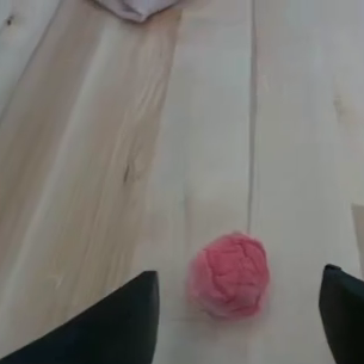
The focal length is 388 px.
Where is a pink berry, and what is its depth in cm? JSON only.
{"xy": [231, 275], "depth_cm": 12.9}
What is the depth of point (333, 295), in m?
0.10
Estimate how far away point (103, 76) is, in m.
0.21
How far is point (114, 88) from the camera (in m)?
0.20
